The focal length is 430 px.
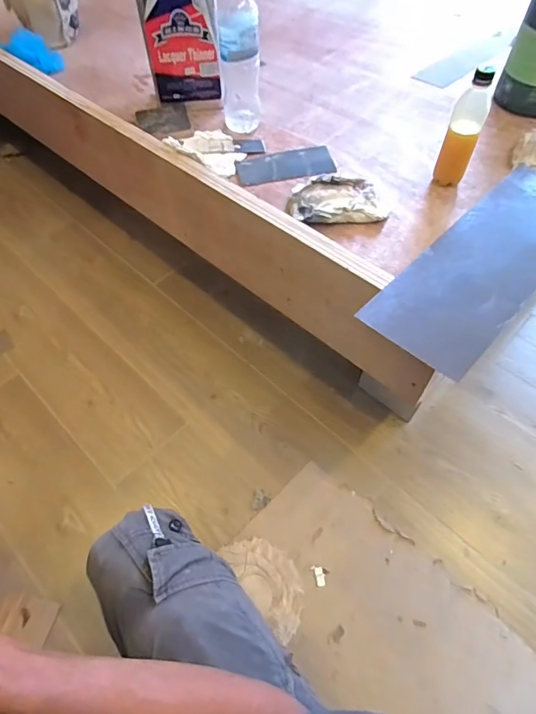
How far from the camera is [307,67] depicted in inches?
43.86

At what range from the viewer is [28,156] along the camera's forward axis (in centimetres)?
162.8

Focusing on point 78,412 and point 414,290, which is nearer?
point 414,290

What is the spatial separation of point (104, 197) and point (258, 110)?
72.2 centimetres

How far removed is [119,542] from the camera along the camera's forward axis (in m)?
0.532

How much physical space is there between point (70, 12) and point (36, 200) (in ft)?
1.807

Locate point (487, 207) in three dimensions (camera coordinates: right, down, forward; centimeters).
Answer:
(36.3, -24.8, 73.5)

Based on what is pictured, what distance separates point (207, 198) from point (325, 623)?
31.23 inches

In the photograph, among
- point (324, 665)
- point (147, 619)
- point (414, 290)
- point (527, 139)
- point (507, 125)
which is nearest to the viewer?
point (147, 619)

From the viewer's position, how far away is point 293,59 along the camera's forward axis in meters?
1.137

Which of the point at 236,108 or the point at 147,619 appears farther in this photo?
the point at 236,108

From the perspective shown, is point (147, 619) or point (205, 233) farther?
point (205, 233)

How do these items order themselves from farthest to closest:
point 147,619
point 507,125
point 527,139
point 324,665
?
point 507,125 > point 527,139 > point 324,665 > point 147,619

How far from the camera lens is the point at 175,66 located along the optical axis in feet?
3.087

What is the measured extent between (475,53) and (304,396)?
0.996 m

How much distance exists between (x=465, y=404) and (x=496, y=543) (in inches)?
11.33

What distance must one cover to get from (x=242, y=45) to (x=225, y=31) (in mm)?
39

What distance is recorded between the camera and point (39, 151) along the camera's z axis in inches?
64.98

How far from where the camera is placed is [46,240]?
1.354 metres

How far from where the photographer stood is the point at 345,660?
711mm

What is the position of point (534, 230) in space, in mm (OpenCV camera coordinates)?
(418, -198, 697)

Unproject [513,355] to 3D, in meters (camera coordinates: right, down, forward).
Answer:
(0.594, -0.001, 1.064)

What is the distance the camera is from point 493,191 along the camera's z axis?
76.2cm
